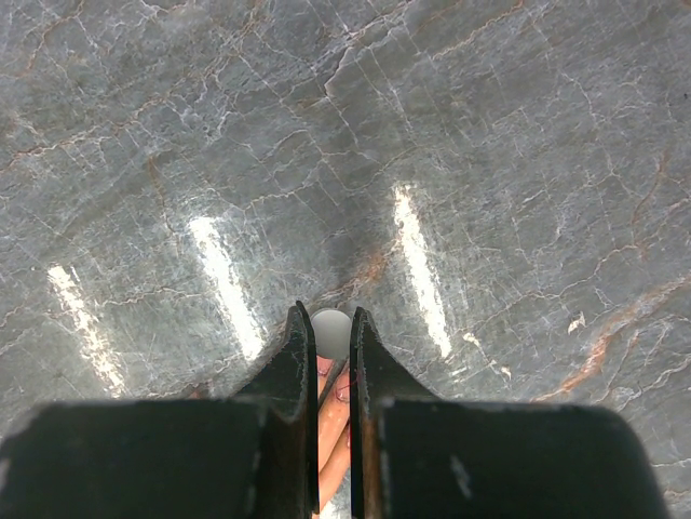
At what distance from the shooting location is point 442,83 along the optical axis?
161 millimetres

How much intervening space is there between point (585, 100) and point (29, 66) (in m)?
0.21

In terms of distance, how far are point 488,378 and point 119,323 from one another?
0.569 ft

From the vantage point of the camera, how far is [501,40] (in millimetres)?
156

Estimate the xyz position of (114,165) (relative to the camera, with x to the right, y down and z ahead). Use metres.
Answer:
(-0.093, -0.039, 0.171)

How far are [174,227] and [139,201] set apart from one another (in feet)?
0.06

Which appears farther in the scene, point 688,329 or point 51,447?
point 688,329

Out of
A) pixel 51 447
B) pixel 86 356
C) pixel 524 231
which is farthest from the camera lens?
pixel 86 356

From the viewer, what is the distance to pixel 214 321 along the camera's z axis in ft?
0.63

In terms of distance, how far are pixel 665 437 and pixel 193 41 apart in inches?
10.99

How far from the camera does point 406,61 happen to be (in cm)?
15.9

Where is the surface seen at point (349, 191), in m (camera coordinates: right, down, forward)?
(0.002, -0.028, 0.173)

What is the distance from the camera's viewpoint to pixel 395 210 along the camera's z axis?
0.17 metres

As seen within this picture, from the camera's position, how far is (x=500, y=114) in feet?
0.54

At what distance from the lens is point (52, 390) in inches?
8.02

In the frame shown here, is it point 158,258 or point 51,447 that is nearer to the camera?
point 51,447

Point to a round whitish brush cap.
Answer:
[332, 331]

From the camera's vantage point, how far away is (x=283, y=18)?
15.5cm
